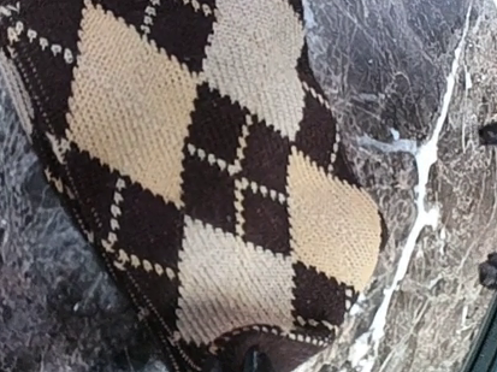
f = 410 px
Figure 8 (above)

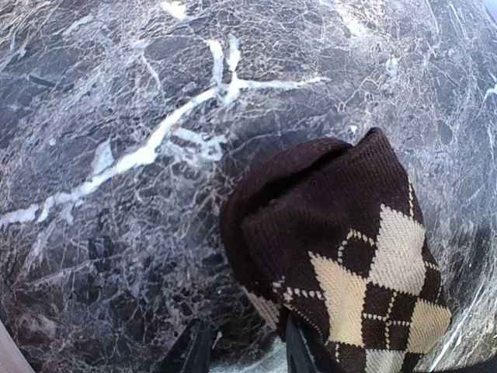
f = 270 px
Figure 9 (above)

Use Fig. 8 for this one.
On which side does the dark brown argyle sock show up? Left
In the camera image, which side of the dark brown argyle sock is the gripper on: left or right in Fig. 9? Left
